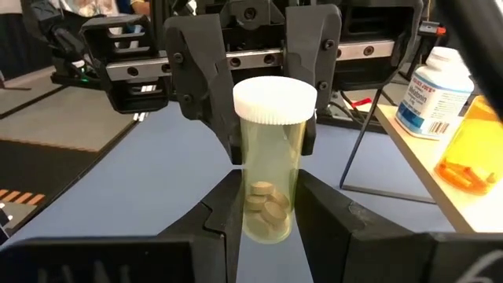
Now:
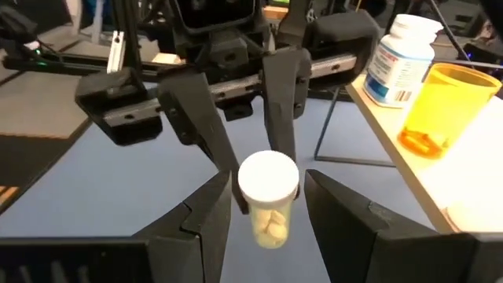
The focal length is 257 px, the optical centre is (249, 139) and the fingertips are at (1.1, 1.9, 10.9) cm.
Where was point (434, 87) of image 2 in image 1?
[476, 118]
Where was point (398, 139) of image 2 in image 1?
[436, 171]
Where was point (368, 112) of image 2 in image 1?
[401, 140]
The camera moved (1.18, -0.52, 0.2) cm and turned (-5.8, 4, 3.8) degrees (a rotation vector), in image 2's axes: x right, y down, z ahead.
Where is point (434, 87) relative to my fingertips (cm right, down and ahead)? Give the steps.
Same point in image 1: (476, 118)
Lens distortion: small, but the parallax is too slight for a reliable depth
Depth ≈ 18.6 cm
Right of the camera ≈ 13.6 cm
Down from the camera ≈ -3.8 cm
Offset = (right, down, depth) − fingertips = (13.6, -3.8, 18.6) − (1.1, 1.9, 10.9) = (12.5, -5.7, 7.7) cm
Would closing now pinch that exact spot? no
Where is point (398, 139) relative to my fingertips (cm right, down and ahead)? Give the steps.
Same point in image 1: (436, 171)
Lens distortion: small
Corrected for the turn = (436, 171) rotated by (5.8, -4, -3.8) degrees = (410, 133)
Parallax in x = 410 − 398 = 12 px
Pixels from centre = 410 − 249 = 161 px
Depth = (focal length × move right − pixels from centre × move ahead) ÷ parallax = (257 × 1.18 − 161 × 0.2) ÷ 12 = (303.26 − 32.2) ÷ 12 = 271.06 ÷ 12 = 22.6 cm
Right of the camera ≈ 13.3 cm
Down from the camera ≈ 0.0 cm
Offset = (right, down, depth) − fingertips = (13.3, 0.0, 22.6) − (1.1, 1.9, 10.9) = (12.2, -1.9, 11.7) cm
Would closing now pinch that exact spot? no
